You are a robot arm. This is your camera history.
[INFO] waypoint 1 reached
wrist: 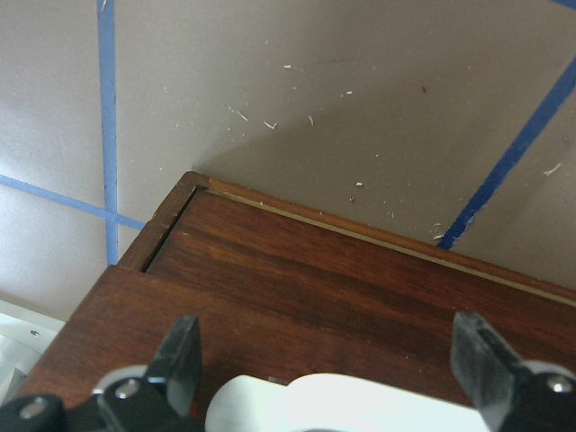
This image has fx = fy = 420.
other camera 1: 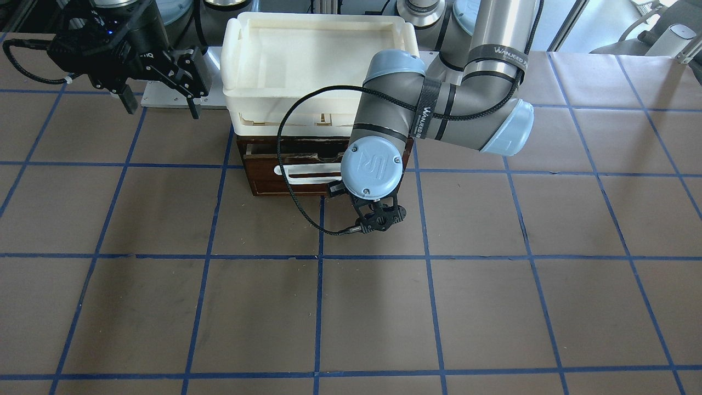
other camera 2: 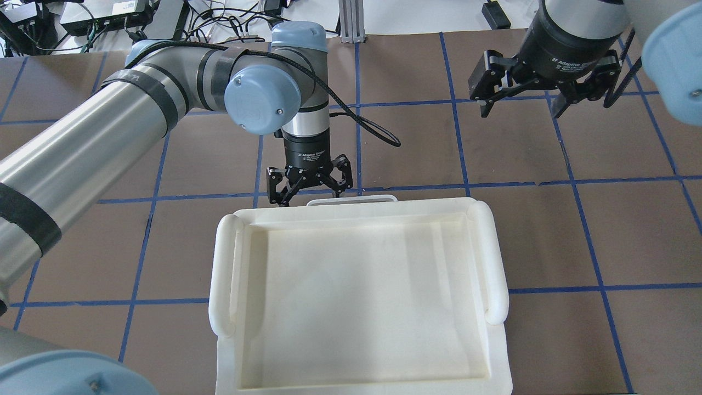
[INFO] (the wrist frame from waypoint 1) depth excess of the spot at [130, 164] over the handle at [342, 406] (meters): 0.116
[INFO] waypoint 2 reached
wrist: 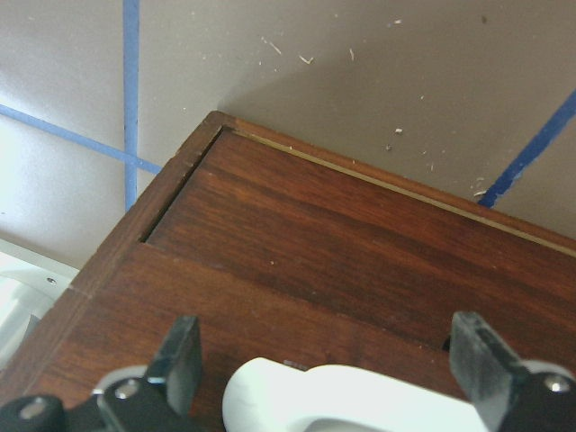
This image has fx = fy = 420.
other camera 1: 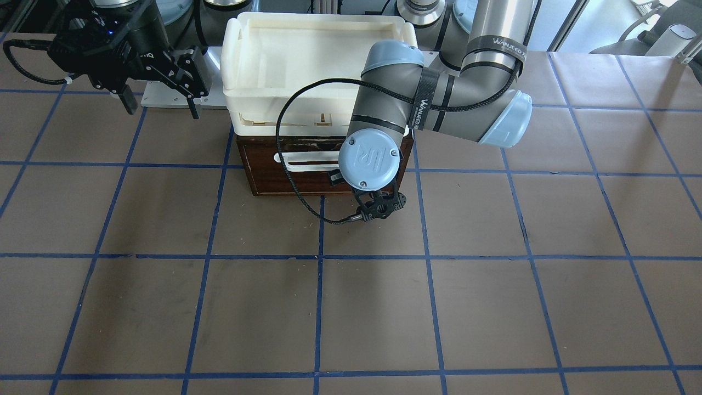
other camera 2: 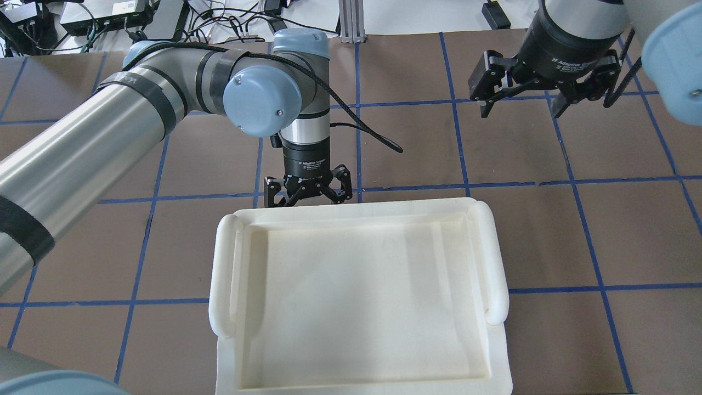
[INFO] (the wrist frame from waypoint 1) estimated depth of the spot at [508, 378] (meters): 0.104
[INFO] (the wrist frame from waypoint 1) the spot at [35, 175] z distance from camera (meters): 0.319
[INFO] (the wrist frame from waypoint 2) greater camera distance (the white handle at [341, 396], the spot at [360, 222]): spot at [360, 222]
